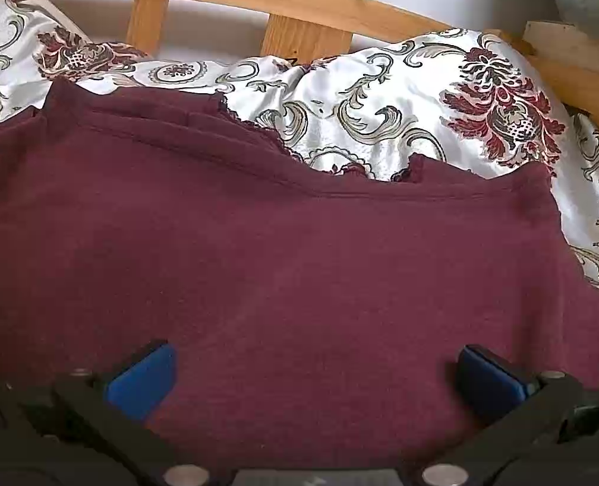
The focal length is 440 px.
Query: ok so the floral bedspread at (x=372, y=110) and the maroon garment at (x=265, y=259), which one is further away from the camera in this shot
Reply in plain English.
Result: The floral bedspread lies farther out.
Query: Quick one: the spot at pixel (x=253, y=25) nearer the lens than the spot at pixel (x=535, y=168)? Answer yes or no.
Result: No.
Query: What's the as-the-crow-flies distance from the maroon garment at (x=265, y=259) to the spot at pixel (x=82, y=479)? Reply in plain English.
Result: They're about 14.3cm apart.
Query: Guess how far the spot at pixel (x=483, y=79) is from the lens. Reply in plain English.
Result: That's 41.3cm.
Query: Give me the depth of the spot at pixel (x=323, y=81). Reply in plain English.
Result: 44.9cm from the camera.
